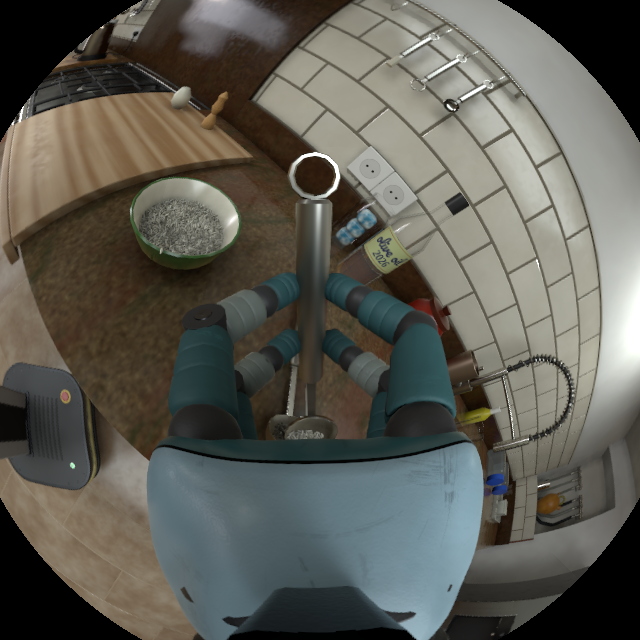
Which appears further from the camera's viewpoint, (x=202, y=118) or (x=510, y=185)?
(x=202, y=118)

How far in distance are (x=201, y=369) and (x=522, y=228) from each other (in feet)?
2.13

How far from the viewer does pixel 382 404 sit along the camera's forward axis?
0.09 meters

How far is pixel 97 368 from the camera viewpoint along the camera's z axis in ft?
0.42

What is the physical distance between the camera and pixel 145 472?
1.912 feet

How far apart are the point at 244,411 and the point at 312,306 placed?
0.06 metres

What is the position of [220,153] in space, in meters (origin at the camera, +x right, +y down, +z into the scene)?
(-0.206, -0.345, 0.333)

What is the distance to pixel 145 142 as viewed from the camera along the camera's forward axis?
0.21 meters

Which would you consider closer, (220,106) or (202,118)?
(220,106)

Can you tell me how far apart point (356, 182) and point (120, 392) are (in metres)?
0.59

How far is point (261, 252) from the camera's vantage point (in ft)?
1.09

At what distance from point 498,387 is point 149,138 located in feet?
4.08

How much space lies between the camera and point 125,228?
18.7 cm

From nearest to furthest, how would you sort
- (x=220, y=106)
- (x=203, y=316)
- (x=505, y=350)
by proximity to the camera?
1. (x=203, y=316)
2. (x=220, y=106)
3. (x=505, y=350)

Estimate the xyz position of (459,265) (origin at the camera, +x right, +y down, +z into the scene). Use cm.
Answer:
(36.3, -14.2, 48.4)

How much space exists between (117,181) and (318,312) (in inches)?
13.60

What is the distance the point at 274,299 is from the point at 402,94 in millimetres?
571

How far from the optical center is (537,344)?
471mm

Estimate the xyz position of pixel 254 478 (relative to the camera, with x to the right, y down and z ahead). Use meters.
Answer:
(-0.010, 0.025, 0.027)

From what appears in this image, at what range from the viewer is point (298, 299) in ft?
0.37

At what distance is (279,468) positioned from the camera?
29mm

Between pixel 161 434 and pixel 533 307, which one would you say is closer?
pixel 161 434

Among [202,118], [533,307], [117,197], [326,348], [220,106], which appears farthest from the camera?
[533,307]
